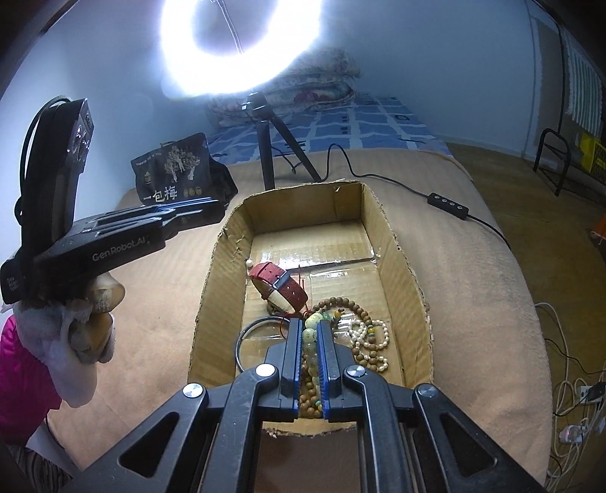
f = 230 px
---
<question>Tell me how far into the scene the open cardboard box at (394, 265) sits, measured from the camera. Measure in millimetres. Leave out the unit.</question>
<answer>208</answer>
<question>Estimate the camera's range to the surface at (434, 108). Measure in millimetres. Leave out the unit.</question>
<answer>1146</answer>
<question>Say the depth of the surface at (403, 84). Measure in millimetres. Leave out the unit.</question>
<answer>1075</answer>
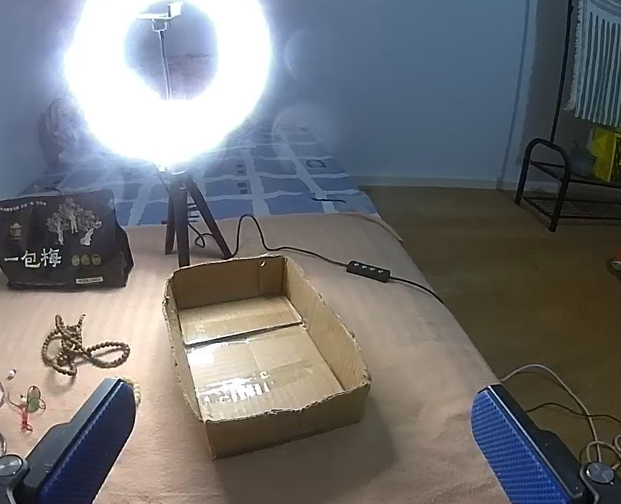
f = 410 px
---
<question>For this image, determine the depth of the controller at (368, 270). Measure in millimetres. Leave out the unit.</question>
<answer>644</answer>
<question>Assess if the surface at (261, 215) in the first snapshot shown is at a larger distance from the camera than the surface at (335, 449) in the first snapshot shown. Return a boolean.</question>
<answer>true</answer>
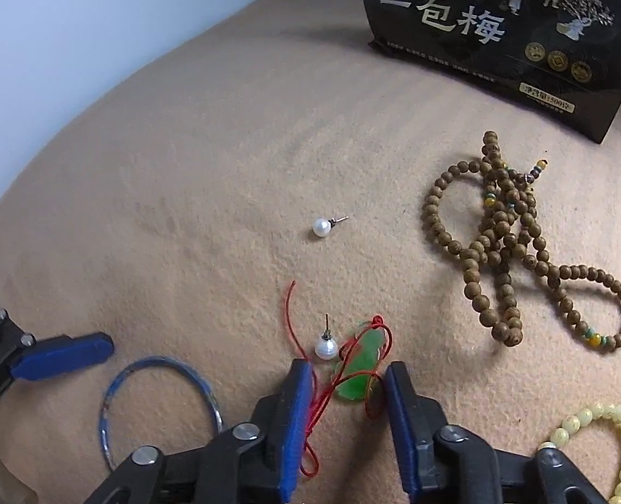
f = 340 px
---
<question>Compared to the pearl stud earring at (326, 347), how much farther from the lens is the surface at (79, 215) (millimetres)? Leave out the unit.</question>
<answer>86</answer>
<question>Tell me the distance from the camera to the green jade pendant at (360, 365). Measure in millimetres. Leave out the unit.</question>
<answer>122</answer>
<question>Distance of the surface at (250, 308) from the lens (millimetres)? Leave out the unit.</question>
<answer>146</answer>
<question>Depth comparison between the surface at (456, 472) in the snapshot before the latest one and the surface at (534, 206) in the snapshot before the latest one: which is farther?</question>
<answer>surface at (534, 206) in the snapshot before the latest one</answer>
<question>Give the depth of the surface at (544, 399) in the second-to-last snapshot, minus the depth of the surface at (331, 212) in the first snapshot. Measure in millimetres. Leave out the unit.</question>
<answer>497</answer>
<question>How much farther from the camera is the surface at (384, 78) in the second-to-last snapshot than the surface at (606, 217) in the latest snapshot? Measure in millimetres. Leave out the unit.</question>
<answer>1656</answer>
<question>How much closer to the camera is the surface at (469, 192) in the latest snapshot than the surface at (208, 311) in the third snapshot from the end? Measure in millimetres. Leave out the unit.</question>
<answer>28</answer>
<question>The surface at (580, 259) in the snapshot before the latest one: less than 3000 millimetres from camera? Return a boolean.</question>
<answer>true</answer>
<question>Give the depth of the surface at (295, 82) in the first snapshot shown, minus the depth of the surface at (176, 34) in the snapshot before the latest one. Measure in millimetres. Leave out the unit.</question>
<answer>352</answer>
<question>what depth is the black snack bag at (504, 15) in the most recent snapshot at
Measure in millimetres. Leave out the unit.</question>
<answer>181</answer>
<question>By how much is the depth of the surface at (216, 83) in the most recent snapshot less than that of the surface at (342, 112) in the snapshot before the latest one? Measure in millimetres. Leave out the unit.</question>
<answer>1567</answer>
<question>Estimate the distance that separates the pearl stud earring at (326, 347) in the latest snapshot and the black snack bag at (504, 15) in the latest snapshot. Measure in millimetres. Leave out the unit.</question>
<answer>272</answer>
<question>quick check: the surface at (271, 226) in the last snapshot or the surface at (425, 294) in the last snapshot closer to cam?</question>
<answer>surface at (425, 294) in the last snapshot</answer>
